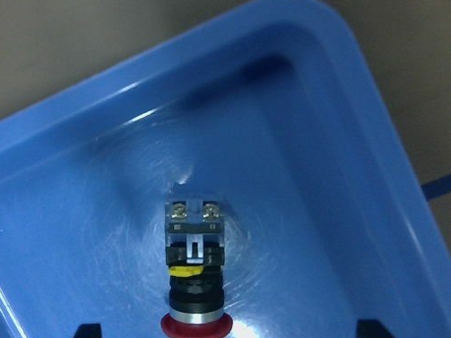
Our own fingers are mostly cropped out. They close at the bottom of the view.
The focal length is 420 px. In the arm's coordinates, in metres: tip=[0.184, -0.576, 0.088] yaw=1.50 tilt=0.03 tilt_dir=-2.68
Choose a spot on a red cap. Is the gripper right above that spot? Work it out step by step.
Red cap: at (182, 332)
Spot straight below the gripper: (220, 285)
Gap right in the picture ≈ -0.019 m
Gap up in the picture ≈ -0.023 m
Picture right, in the arm's axes = (cos(yaw), sin(yaw)) = (cos(1.50), sin(1.50)) = (0.071, 0.997)
Picture up, in the arm's axes = (-sin(yaw), cos(yaw)) = (-0.997, 0.071)
Move = gap right × picture right + gap up × picture up = -0.019 × (0.071, 0.997) + (-0.023) × (-0.997, 0.071) = (0.022, -0.021) m
Target = tip + move = (0.184, -0.576) + (0.022, -0.021) = (0.206, -0.597) m
Distance to move = √(0.022² + (-0.021)²) = 0.030 m
Lined up (within 0.02 m)? 0.030 ≥ 0.02, so no
